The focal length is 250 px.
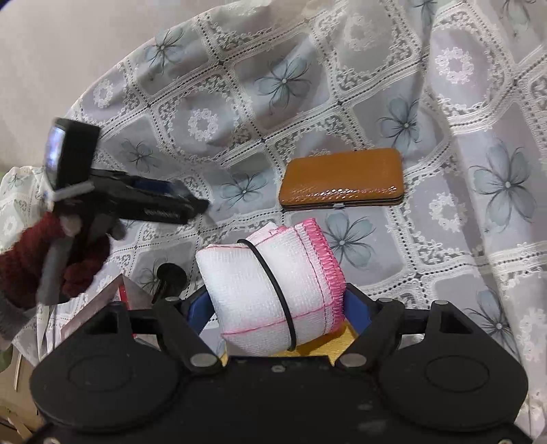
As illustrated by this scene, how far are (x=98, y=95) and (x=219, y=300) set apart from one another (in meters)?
0.374

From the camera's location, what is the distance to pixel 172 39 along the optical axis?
0.239 metres

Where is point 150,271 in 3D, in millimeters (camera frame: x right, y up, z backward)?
(-185, -67, -326)

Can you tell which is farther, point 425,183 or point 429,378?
point 425,183

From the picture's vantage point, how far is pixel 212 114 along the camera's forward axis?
12.04 inches

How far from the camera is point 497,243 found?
15.6cm

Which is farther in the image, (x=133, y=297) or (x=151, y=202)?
(x=133, y=297)

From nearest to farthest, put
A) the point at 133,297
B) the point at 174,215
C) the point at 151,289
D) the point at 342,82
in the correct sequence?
the point at 174,215, the point at 133,297, the point at 342,82, the point at 151,289

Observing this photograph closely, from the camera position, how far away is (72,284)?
172 millimetres

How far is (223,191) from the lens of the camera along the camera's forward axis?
381mm

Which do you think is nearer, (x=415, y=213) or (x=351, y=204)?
(x=415, y=213)

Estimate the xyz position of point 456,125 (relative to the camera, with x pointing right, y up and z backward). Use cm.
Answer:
(16.3, 9.2, -18.4)

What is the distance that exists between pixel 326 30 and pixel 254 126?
0.156 meters

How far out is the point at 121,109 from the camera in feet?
0.952

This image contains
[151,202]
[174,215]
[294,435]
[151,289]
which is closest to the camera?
[294,435]

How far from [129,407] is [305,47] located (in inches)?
13.21

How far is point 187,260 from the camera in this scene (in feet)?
1.038

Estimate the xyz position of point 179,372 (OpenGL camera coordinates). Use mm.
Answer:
(-24, -35, -50)

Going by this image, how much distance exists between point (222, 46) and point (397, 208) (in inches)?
10.85

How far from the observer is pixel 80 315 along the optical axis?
0.726ft

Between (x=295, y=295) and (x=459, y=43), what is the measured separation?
0.282 metres

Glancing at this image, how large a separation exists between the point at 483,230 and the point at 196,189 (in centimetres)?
38.8

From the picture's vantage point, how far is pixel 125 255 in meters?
0.361
